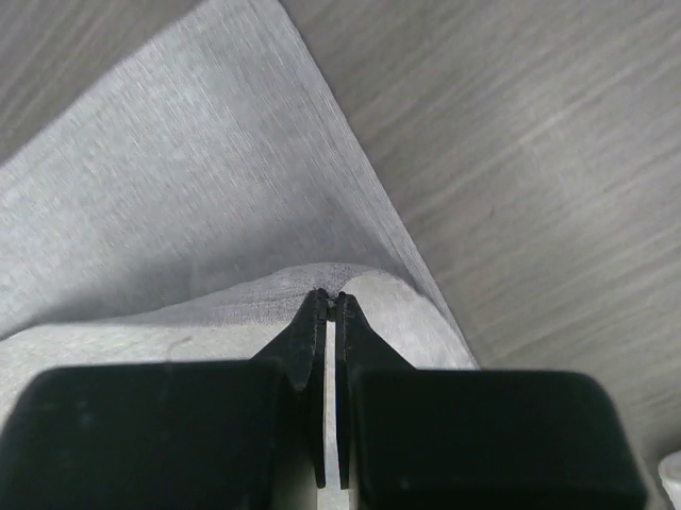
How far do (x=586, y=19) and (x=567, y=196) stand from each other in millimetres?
71

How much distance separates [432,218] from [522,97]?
0.065 meters

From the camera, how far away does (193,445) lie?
0.031 metres

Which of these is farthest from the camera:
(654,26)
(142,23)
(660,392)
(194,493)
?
(660,392)

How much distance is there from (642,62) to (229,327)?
227 millimetres

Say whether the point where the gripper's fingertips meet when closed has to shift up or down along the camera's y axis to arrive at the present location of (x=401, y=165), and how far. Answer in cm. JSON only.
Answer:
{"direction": "up", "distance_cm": 6.0}

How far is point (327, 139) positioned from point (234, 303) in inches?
3.92

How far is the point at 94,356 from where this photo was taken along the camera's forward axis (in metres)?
0.255

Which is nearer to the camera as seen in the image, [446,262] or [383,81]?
[383,81]

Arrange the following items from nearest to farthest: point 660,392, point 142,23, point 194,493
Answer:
point 194,493
point 142,23
point 660,392

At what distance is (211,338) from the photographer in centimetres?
23.6

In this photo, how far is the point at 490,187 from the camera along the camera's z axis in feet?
0.628

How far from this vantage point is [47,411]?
0.107 feet

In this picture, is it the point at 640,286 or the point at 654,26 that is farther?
the point at 640,286

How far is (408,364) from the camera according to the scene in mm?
86

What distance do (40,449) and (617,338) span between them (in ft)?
0.787

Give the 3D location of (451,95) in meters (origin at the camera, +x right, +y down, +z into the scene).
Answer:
(0.048, -0.070, 0.181)

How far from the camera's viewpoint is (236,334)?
0.231 metres

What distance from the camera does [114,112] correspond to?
207mm

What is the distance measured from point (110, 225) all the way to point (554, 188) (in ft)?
0.752

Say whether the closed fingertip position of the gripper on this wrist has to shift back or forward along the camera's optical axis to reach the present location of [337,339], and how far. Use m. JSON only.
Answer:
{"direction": "back", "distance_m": 0.046}

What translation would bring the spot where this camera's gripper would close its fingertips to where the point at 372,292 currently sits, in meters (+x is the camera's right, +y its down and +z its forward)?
(0.018, 0.001, 0.060)

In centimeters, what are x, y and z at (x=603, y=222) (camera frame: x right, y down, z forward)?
(12.0, -1.5, 18.9)

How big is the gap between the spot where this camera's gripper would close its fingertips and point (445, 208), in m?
0.081

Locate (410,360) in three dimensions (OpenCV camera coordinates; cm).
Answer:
(3.6, 5.6, 21.8)

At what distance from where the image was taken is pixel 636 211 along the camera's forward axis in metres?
0.185

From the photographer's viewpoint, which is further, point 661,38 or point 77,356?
point 77,356
